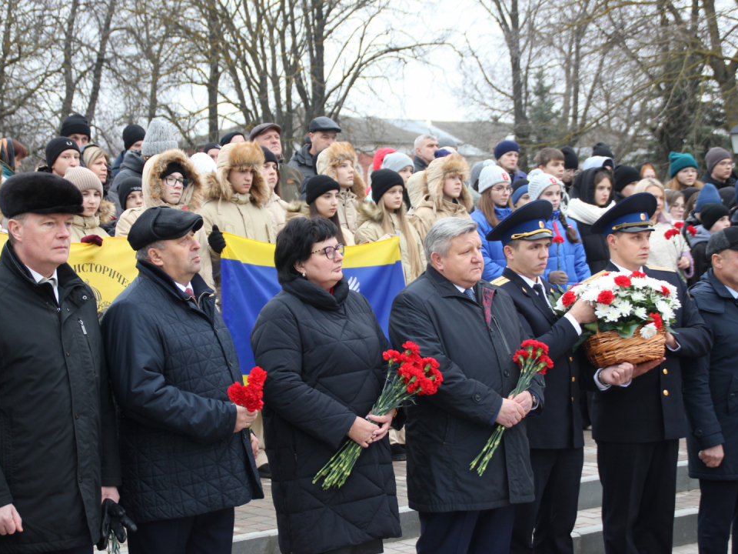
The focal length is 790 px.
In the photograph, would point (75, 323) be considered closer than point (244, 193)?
Yes

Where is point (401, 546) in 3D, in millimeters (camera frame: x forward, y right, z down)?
(5404, 222, 1834)

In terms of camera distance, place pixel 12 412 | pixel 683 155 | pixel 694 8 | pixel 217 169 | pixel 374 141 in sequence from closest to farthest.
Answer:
pixel 12 412, pixel 217 169, pixel 683 155, pixel 694 8, pixel 374 141

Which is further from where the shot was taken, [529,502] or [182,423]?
[529,502]

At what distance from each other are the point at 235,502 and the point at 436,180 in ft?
14.8

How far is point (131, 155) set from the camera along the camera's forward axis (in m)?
8.62

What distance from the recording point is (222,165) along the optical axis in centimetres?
659

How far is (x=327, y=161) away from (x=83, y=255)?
2.74 metres

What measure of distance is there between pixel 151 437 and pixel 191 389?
0.91 ft

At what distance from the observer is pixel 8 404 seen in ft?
10.5

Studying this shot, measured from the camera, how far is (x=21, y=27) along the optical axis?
1710 centimetres

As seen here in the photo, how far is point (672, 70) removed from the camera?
62.8 feet

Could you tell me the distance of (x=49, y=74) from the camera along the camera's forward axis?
18.0 meters

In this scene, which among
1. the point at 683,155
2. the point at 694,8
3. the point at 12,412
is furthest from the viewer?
the point at 694,8

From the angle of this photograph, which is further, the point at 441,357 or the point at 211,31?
the point at 211,31

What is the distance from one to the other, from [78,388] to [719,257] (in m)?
4.25

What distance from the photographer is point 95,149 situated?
26.8 ft

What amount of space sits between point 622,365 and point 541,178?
3.57 metres

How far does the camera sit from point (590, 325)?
4768mm

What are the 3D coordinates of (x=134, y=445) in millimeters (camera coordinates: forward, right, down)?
(3675, -1090, 783)

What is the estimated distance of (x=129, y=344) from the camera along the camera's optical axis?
359 cm

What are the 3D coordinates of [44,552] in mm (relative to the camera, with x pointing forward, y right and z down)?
(3244, -1332, 1130)

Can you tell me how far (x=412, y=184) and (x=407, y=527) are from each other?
3860 millimetres
